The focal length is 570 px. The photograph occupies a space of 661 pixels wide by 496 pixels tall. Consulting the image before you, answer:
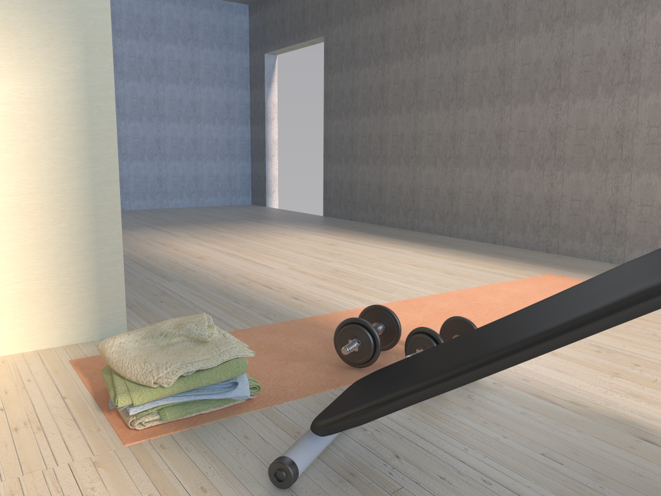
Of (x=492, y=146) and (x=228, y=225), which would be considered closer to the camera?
(x=492, y=146)

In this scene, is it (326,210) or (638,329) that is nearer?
(638,329)

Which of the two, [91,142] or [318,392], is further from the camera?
[91,142]

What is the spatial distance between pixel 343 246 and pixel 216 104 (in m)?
4.17

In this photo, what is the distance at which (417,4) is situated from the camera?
17.2 ft

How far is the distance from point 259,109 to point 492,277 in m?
5.32

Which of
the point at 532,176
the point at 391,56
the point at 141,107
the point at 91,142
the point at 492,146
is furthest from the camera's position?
the point at 141,107

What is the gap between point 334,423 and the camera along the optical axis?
125 cm

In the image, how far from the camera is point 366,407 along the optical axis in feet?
3.99

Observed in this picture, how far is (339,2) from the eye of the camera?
6.21 m

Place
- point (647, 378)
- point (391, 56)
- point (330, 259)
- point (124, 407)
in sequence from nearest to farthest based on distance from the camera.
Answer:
point (124, 407) → point (647, 378) → point (330, 259) → point (391, 56)

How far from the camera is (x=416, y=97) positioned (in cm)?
537

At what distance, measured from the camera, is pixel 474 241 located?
492 cm

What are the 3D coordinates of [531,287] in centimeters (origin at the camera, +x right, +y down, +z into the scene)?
(112, 22, 319)

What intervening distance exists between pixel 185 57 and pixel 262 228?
127 inches

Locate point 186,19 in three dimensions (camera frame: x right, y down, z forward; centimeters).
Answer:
(-188, -299, 747)

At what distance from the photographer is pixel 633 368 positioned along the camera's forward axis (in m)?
1.99

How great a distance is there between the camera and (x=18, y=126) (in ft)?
6.55

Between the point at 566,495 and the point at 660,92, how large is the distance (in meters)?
3.18

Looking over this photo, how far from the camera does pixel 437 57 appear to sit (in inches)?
201

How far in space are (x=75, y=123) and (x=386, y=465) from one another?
1.62 meters

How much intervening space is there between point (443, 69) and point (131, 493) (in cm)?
460

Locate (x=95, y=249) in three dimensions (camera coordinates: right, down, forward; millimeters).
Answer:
(-900, 6, 2196)
